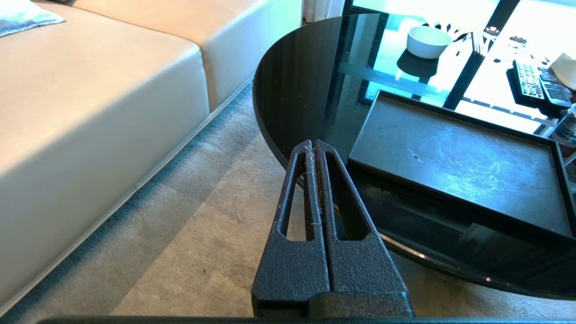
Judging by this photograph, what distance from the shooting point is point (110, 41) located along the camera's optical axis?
823 mm

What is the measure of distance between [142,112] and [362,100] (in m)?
0.548

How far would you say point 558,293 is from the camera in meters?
0.390

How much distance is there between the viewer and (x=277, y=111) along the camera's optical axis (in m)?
0.616

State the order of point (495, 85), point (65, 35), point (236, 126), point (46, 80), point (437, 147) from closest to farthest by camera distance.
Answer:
point (437, 147) → point (46, 80) → point (495, 85) → point (65, 35) → point (236, 126)

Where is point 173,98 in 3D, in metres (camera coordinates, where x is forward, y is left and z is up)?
(0.853, 0.330, 0.206)

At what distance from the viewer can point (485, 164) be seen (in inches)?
21.06

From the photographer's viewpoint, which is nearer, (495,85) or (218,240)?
(495,85)

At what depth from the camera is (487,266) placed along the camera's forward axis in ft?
1.337

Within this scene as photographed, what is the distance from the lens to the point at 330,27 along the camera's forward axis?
916 millimetres

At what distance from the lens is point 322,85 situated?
2.281 ft

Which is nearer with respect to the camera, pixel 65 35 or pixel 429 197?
pixel 429 197

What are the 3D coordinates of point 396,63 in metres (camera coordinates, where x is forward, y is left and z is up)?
(0.793, -0.297, 0.288)

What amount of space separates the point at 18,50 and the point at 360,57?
88.6 centimetres

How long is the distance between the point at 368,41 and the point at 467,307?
2.625 ft

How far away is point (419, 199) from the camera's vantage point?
47.8 centimetres

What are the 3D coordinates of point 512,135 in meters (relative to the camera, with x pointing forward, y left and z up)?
(0.594, -0.461, 0.070)

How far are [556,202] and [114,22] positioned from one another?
47.77 inches

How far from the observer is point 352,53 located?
814mm

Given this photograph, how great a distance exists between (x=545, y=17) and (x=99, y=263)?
2.503 m

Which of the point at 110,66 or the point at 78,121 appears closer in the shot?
the point at 78,121

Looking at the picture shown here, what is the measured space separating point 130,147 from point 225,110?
0.617 meters

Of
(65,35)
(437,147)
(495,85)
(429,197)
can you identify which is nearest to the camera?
(429,197)
